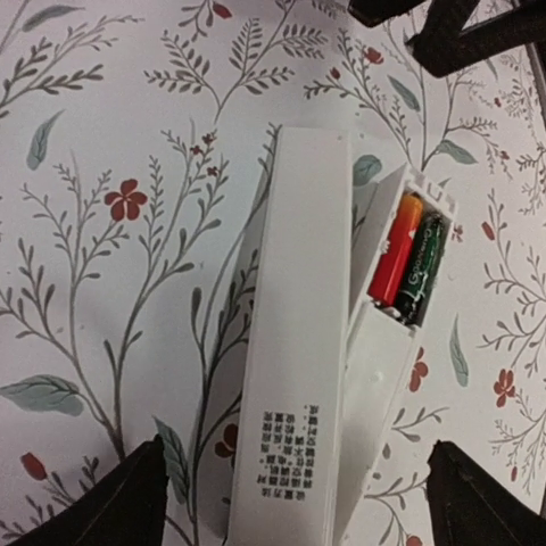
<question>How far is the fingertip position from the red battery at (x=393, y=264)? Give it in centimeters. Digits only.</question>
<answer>7</answer>
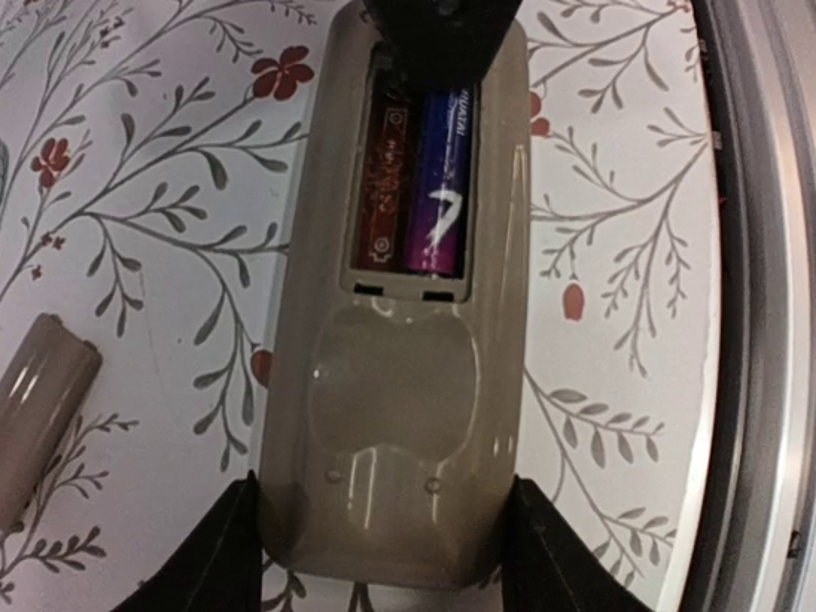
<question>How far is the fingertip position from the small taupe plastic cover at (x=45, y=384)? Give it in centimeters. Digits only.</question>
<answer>9</answer>
